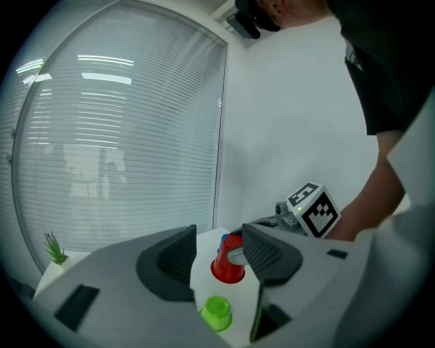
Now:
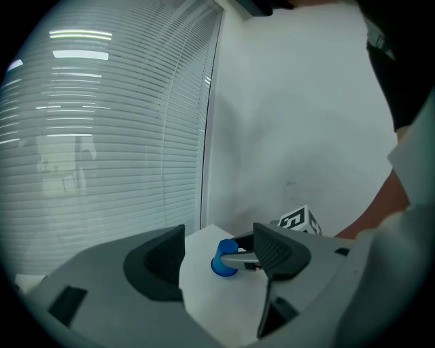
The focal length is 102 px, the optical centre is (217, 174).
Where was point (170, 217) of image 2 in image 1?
[190, 219]
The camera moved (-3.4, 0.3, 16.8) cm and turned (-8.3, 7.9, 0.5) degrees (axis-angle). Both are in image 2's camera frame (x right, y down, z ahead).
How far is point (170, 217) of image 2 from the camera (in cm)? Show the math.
In image 1: (190, 219)
Lens distortion: too large to triangulate
Depth by eye: about 36.2 cm
